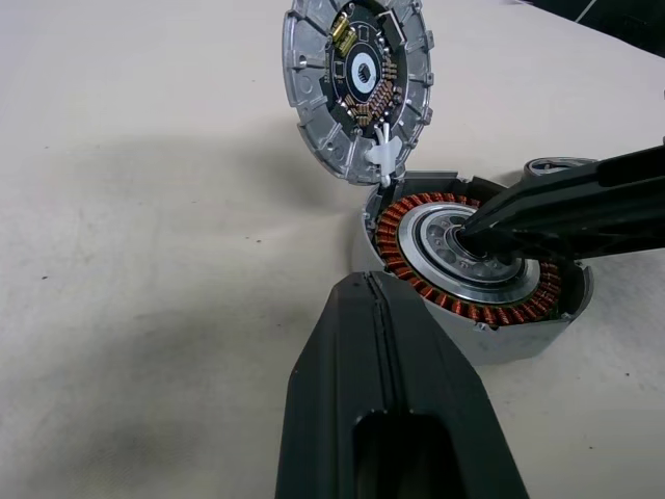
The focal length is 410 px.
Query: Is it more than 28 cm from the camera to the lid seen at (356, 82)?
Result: No.
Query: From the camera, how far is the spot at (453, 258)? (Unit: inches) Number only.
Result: 6.4
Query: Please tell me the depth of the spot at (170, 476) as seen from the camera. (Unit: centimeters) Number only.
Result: 11.5
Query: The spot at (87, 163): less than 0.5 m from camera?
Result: Yes.
